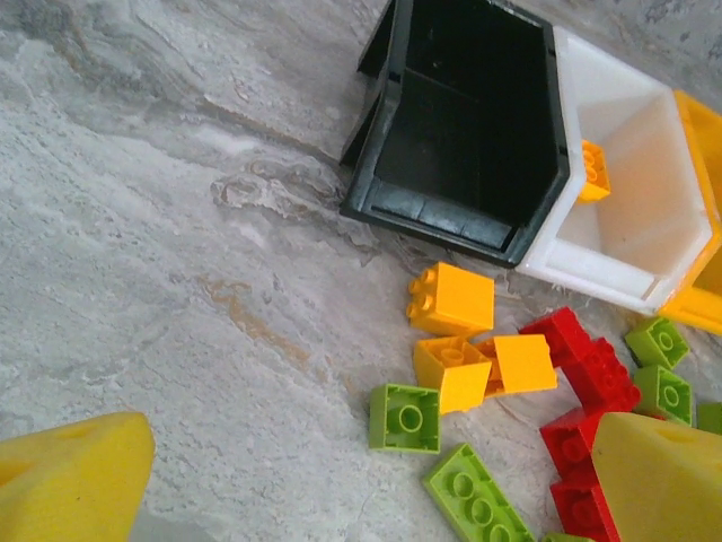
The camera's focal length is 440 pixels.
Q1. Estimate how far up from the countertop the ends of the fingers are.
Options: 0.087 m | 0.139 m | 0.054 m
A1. 0.139 m

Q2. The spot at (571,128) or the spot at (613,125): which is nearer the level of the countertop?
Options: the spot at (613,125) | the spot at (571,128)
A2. the spot at (613,125)

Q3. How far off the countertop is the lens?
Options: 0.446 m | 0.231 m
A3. 0.231 m

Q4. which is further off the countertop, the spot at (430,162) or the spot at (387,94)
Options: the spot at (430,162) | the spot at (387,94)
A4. the spot at (387,94)

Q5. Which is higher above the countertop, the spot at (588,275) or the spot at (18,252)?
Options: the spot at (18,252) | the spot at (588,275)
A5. the spot at (588,275)

